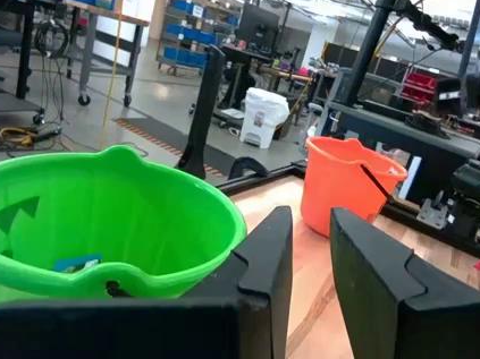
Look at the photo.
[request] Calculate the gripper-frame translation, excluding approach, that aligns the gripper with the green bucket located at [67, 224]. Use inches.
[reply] left by 6.5 inches, down by 3.2 inches
